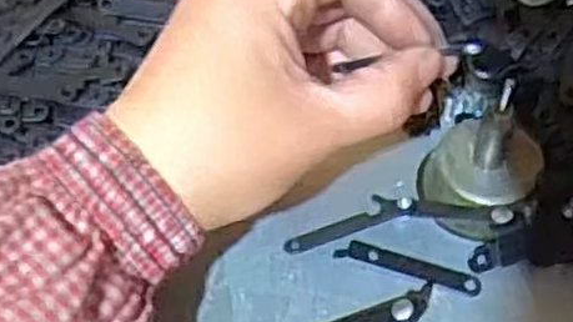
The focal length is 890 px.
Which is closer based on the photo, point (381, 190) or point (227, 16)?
point (227, 16)

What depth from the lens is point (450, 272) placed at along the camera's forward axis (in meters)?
0.33

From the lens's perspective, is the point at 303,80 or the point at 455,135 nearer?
the point at 303,80

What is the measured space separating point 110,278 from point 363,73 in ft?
0.34

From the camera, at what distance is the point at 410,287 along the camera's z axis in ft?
1.07

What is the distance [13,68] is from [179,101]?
5.10 inches

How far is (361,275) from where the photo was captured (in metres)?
0.33

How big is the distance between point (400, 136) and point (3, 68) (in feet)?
0.55

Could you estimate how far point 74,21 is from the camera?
38.7cm

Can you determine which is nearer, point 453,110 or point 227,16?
point 227,16

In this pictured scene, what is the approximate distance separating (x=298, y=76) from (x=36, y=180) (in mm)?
87

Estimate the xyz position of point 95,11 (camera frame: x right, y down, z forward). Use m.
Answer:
(-0.084, -0.066, 0.391)

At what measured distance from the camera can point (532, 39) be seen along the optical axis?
0.37m

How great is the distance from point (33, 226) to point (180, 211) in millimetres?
44

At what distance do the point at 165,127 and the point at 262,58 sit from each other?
1.44 inches

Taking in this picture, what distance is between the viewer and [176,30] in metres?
0.28

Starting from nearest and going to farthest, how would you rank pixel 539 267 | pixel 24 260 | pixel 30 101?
pixel 24 260
pixel 539 267
pixel 30 101

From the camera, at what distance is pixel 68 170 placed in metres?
0.27

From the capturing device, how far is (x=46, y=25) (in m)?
0.38

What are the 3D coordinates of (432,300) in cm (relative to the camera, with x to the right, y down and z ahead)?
(5.3, 5.0, 32.5)

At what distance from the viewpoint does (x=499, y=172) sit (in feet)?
1.10

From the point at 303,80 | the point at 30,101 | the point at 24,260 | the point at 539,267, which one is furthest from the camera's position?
the point at 30,101

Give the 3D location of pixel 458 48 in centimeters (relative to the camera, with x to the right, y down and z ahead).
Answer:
(6.0, -3.9, 30.9)
